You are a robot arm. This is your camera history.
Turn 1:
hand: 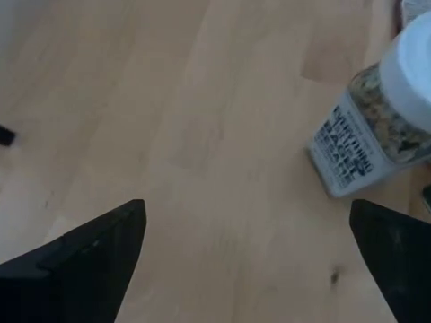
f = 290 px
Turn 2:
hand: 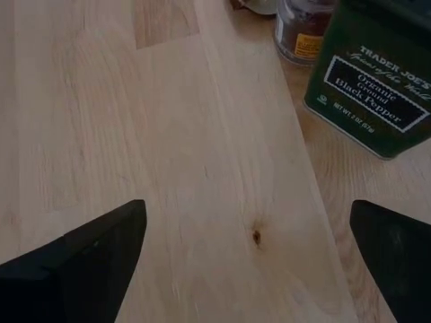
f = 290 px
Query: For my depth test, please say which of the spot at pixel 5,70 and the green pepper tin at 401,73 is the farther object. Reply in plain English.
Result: Comparing how far the spot at pixel 5,70 and the green pepper tin at 401,73 are from the camera, the farther is the spot at pixel 5,70.
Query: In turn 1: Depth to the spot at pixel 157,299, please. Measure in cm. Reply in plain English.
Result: The spot at pixel 157,299 appears at a camera distance of 17 centimetres.
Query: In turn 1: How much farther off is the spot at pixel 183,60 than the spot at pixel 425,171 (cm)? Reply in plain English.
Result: The camera's distance to the spot at pixel 183,60 is greater than its distance to the spot at pixel 425,171 by 3 centimetres.
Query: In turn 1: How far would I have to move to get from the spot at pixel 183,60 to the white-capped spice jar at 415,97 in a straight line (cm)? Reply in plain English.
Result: The 3D distance between the spot at pixel 183,60 and the white-capped spice jar at 415,97 comes to 17 centimetres.
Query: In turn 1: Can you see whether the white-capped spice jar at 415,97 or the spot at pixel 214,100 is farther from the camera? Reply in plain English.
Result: Seen from the camera, of the white-capped spice jar at 415,97 and the spot at pixel 214,100 the further one is the spot at pixel 214,100.
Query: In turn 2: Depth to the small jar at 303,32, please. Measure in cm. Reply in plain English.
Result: The distance from the camera to the small jar at 303,32 is 15 centimetres.
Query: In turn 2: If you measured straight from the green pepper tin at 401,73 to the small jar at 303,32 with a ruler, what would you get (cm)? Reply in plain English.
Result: In the real scene, the green pepper tin at 401,73 and the small jar at 303,32 are separated by 6 centimetres, point to point.
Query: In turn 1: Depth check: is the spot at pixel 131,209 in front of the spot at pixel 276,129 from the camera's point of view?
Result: Yes.
